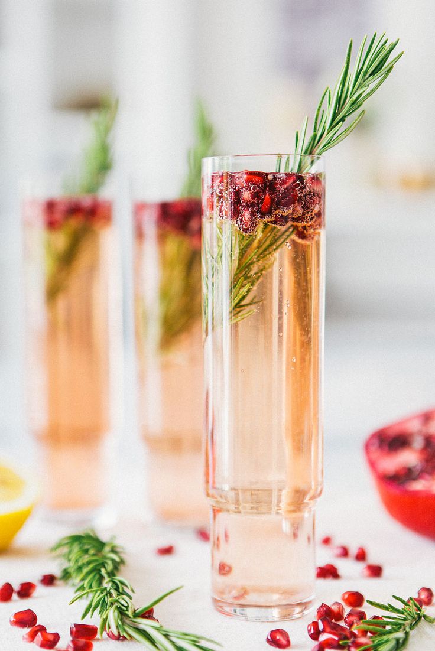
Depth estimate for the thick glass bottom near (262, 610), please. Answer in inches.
20.3 in from the camera.
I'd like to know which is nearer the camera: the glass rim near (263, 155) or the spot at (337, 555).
The glass rim near (263, 155) is closest.
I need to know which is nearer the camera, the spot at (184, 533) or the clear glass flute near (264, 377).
The clear glass flute near (264, 377) is nearer the lens.
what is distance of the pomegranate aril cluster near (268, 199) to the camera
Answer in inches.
19.6 in from the camera.
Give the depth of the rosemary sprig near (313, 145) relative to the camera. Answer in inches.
20.2 in from the camera.
